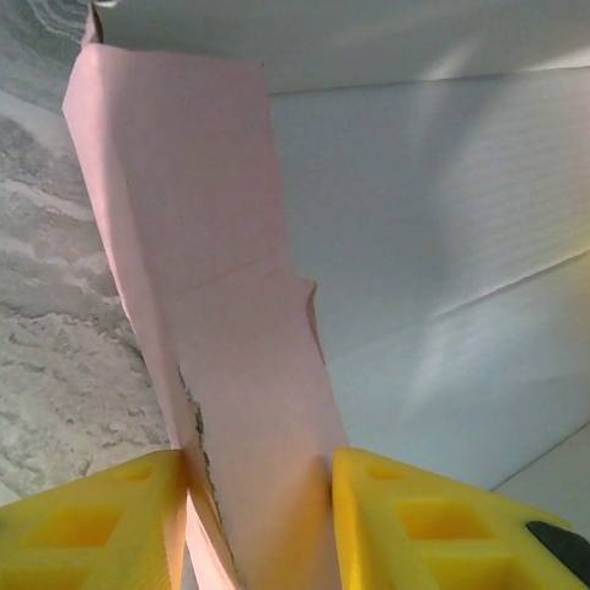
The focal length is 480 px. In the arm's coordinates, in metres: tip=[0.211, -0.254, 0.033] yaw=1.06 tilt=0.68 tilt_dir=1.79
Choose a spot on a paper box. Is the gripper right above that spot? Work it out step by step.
Paper box: at (441, 246)
Spot straight below the gripper: (257, 477)
Offset right in the picture ≈ 0.076 m
Offset up in the picture ≈ 0.049 m
Picture right, in the arm's axes = (cos(yaw), sin(yaw)) = (cos(1.06), sin(1.06)) = (0.489, 0.872)
Picture up, in the arm's axes = (-sin(yaw), cos(yaw)) = (-0.872, 0.489)
Move = offset right × picture right + offset up × picture up = 0.076 × (0.489, 0.872) + 0.049 × (-0.872, 0.489) = (-0.006, 0.090) m
New position = tip + move = (0.211, -0.254) + (-0.006, 0.090) = (0.205, -0.164) m
Distance to move = √((-0.006)² + 0.090²) = 0.090 m
Lined up (within 0.02 m)? 0.090 ≥ 0.02, so no
